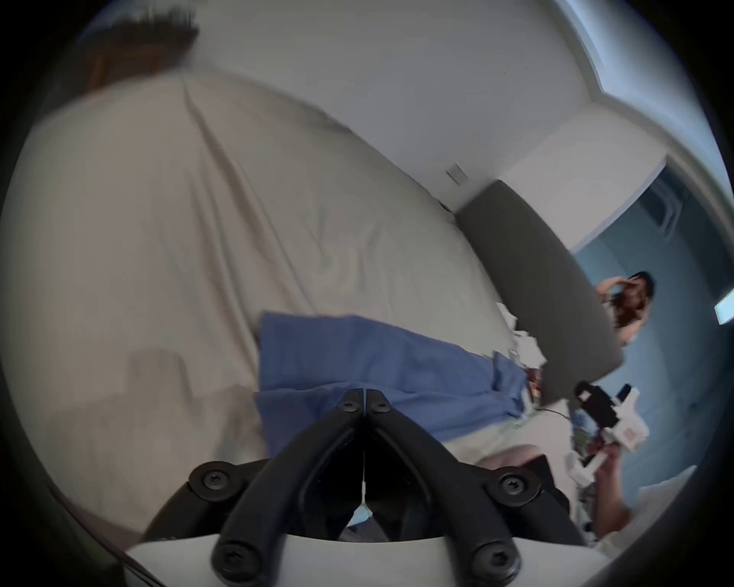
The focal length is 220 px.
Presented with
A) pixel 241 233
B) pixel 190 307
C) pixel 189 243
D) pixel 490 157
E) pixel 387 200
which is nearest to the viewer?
pixel 190 307

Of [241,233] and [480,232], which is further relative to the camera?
[480,232]

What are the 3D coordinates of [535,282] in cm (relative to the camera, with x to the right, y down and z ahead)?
(90.3, -6.7, 95.1)

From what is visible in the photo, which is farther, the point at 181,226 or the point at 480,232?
the point at 480,232

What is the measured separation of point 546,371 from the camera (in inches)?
30.37

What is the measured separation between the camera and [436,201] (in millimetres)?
1424

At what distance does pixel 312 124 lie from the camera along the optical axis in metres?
0.678

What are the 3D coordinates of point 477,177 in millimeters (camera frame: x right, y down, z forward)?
(822, -881, 1347)

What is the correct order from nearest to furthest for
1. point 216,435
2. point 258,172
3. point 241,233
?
point 216,435, point 241,233, point 258,172

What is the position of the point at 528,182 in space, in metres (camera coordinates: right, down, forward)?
(1.150, -0.800, 1.143)

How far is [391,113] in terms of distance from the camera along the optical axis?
0.977 metres

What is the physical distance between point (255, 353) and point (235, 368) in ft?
0.074

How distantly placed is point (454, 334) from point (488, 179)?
1.535 meters

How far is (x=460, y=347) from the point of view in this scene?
39.6 cm

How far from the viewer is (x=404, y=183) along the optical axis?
1.017 metres

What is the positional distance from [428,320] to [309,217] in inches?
10.59

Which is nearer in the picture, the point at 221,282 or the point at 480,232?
the point at 221,282

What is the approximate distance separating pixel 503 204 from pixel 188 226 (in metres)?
1.640

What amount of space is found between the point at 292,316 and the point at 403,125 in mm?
1369

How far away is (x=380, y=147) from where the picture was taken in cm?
115.7

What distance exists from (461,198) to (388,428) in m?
1.796

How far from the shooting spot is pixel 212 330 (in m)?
0.145

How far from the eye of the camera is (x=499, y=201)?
1.266 meters
